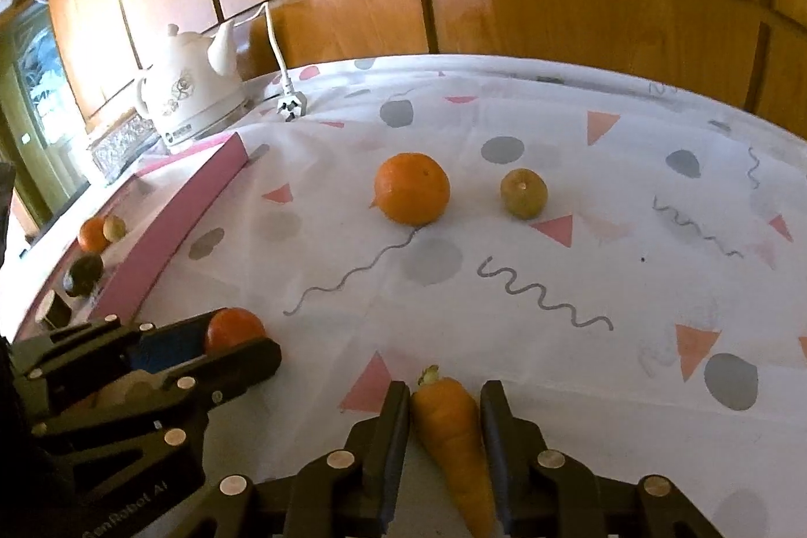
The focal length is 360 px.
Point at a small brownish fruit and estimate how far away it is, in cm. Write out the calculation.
Position in the image: (524, 193)
Edges: (502, 178), (543, 207)
Size in the image = √((543 - 502)² + (207 - 178)²) = 50 px
Actual size ≈ 2.7 cm
Depth = focal length · actual size / size in the image = 360 · 2.7 / 50 = 19.4 cm
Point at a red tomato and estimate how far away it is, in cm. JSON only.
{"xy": [231, 327], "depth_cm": 13.3}
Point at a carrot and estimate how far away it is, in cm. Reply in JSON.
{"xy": [447, 426], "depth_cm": 10.3}
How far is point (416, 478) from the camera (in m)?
0.11
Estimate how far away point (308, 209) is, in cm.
20.9
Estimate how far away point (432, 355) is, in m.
0.14
